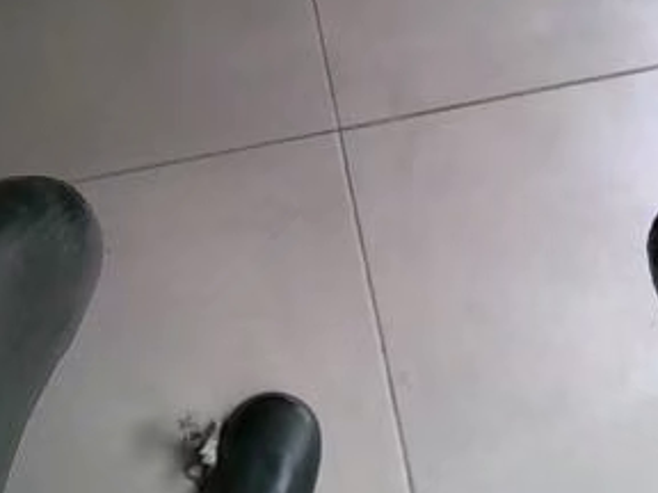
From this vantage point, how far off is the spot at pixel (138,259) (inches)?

roughly 26.8 in

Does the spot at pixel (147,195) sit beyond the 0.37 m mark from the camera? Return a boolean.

true

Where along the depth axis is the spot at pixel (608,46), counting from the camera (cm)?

roughly 66.8 cm

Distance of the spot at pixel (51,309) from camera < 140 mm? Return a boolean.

true

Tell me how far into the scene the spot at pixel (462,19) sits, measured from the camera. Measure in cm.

roughly 67.4 cm

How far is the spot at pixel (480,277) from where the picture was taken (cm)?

roughly 66.5 cm

